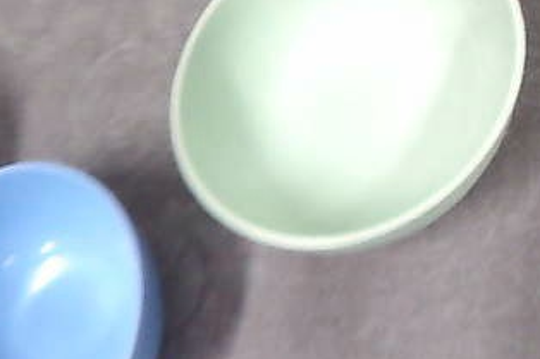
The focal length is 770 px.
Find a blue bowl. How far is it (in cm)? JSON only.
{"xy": [18, 332], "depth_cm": 37.8}
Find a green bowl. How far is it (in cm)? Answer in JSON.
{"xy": [349, 71], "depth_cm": 34.6}
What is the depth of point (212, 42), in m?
0.329
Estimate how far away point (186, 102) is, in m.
0.324
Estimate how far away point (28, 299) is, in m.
0.381
